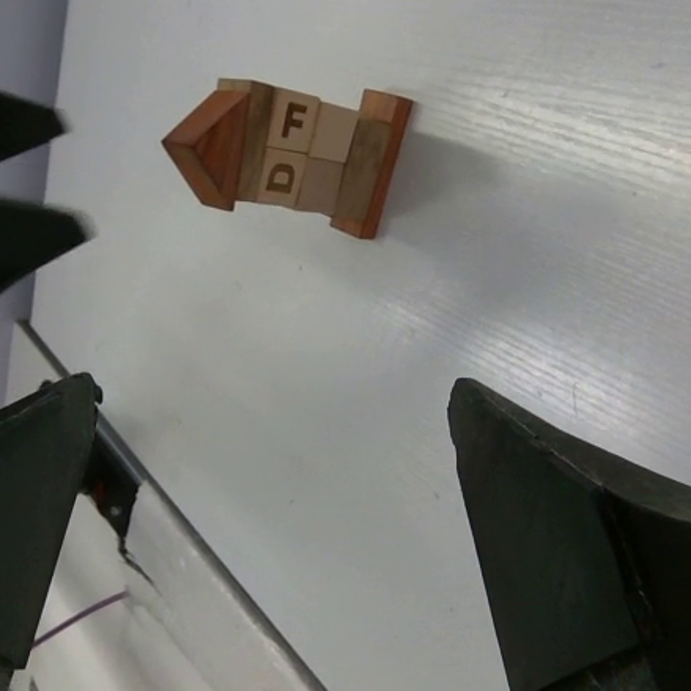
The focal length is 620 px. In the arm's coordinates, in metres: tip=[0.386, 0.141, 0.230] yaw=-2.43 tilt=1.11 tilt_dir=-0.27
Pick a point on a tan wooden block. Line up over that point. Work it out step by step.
Tan wooden block: pixel (296, 110)
Going straight down, the gripper lands at: (625, 341)
Gap right in the image ~ -0.129 m
Gap up in the image ~ 0.117 m
Image right, in the arm's axes = (cos(yaw), sin(yaw)) = (cos(-2.43), sin(-2.43)) = (-0.757, -0.653)
Image up, in the arm's axes = (-sin(yaw), cos(yaw)) = (0.653, -0.757)
Move = gap right * image right + gap up * image up = -0.129 * (-0.757, -0.653) + 0.117 * (0.653, -0.757) = (0.174, -0.004) m
Target = tip + move = (0.386, 0.141) + (0.174, -0.004) = (0.560, 0.137) m
Distance to move = sqrt(0.174**2 + (-0.004)**2) = 0.174 m
Already lined up (within 0.02 m)? 0.174 >= 0.02, so no
